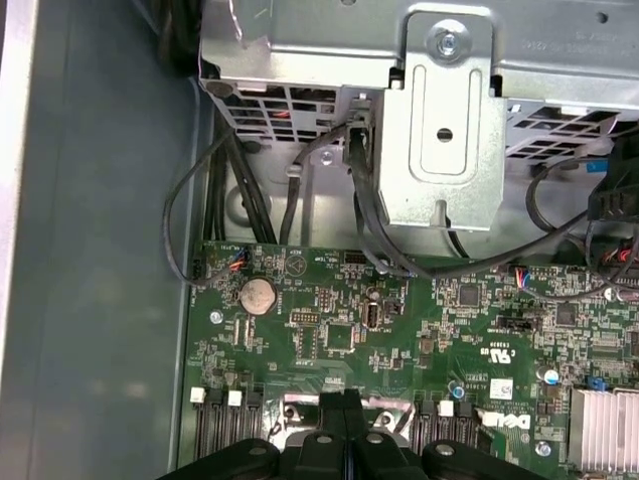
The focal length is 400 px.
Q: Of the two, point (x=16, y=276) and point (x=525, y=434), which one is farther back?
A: Point (x=525, y=434).
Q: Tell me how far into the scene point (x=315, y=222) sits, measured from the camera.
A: 248 mm.
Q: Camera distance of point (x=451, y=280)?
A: 233 mm.
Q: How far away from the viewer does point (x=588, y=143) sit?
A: 204 mm.
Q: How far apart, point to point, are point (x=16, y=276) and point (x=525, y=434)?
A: 257 mm.
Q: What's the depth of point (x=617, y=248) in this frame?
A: 232 mm.
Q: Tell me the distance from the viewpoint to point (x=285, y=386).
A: 230 mm.
